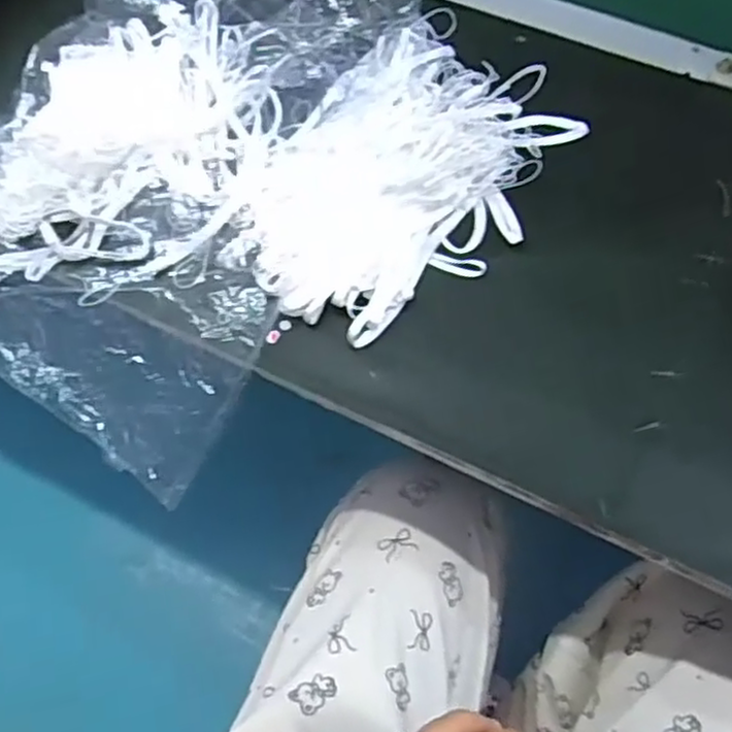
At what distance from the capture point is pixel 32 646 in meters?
1.294

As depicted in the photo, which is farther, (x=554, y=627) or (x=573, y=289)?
(x=554, y=627)

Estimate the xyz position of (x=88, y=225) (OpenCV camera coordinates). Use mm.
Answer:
(-165, -84, 435)

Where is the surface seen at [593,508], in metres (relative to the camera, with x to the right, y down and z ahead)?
(0.114, 0.071, 0.374)

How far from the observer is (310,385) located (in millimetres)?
407

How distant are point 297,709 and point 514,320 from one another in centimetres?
25.7

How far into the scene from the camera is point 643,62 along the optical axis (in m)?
0.493

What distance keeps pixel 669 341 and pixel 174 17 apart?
1.225 feet

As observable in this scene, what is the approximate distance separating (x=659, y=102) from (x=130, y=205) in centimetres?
34.7

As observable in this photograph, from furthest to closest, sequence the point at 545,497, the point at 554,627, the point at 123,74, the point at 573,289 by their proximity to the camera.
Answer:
1. the point at 554,627
2. the point at 123,74
3. the point at 573,289
4. the point at 545,497

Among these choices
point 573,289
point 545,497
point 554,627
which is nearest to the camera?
point 545,497

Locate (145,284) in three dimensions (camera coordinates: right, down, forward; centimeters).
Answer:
(-12.7, -4.7, 42.5)

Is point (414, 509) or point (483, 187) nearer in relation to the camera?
point (483, 187)

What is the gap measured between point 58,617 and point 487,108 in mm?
1213

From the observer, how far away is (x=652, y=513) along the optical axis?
0.377 metres

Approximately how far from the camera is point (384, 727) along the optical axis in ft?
1.466

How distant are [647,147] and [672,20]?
65.5cm

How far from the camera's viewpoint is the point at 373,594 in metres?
0.479

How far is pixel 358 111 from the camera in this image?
17.98 inches

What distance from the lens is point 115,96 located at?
0.463 metres

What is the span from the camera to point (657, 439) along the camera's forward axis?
1.256ft

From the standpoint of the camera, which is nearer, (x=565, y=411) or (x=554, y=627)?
(x=565, y=411)
